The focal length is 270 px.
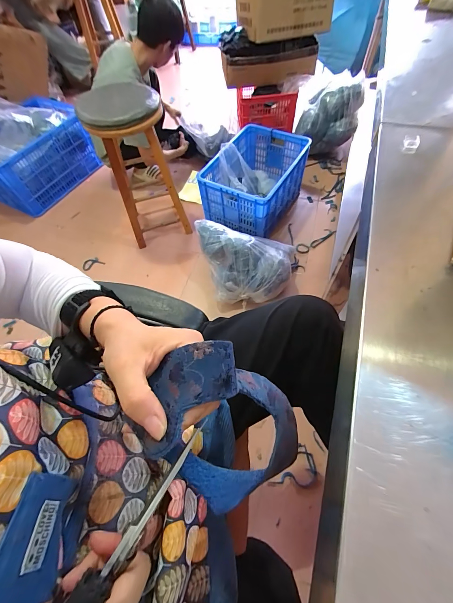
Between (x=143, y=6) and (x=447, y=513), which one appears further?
(x=143, y=6)

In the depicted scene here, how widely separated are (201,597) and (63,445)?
27.9cm

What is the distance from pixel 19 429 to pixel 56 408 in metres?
0.072

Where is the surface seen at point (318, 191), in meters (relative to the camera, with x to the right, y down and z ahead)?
(0.524, -0.627, 1.564)

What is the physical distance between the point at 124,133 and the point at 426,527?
46.10 inches

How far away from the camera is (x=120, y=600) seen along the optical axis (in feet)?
0.539

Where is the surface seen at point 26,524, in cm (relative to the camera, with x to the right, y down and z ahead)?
(-13.8, 15.4, 18.8)

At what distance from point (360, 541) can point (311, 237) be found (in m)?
1.354

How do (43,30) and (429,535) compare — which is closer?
(429,535)

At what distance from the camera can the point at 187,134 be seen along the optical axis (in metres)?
1.671

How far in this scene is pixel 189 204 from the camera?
62.95 inches

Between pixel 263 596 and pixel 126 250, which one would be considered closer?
pixel 263 596

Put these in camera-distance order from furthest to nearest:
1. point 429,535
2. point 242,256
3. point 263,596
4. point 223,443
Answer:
point 242,256
point 263,596
point 223,443
point 429,535

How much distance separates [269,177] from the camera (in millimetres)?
1641

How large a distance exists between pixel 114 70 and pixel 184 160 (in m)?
0.603

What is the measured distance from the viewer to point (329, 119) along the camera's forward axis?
5.111 ft

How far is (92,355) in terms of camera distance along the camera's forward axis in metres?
0.276

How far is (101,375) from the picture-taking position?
1.402ft

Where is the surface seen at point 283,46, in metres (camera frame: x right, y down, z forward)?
(0.313, -1.404, 1.505)

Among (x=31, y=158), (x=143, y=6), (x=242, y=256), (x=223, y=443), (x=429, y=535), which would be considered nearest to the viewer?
(x=429, y=535)

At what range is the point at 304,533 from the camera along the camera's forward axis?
31.10 inches

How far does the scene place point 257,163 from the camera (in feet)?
5.268

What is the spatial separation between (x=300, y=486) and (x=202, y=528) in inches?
24.52
